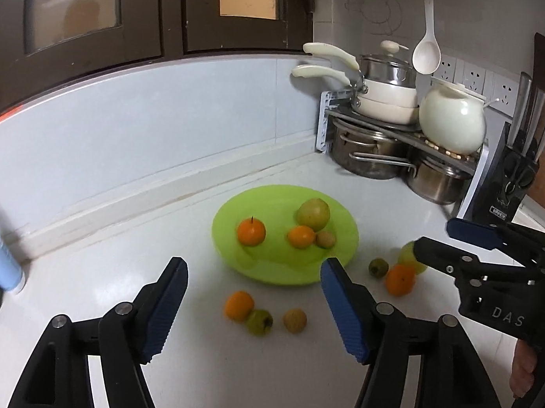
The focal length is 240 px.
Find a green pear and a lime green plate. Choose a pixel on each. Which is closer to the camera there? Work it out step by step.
Green pear: at (314, 214), depth ≈ 34.3 cm
Lime green plate: at (257, 266), depth ≈ 29.8 cm
Depths: 29.8 < 34.3
Answer: lime green plate
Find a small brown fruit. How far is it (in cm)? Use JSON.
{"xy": [324, 239], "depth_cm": 32.1}
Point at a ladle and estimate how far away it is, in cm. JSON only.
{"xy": [427, 55], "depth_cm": 35.0}
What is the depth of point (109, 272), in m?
0.295
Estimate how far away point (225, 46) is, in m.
0.424
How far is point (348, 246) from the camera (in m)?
0.318
